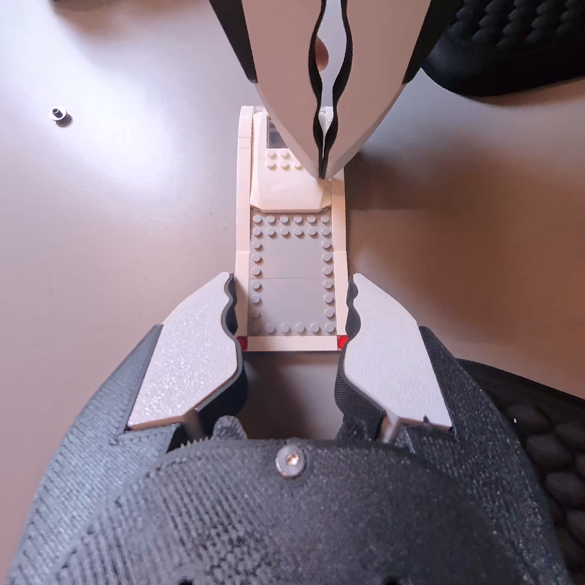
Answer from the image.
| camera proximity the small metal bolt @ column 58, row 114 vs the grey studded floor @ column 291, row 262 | grey studded floor |
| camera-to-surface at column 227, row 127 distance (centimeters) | 16.8 |
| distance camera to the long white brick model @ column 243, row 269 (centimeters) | 14.0 |
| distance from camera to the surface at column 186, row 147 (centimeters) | 16.3 |
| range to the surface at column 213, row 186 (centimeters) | 15.8 |
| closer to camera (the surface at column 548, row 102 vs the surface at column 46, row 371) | surface at column 46, row 371 |
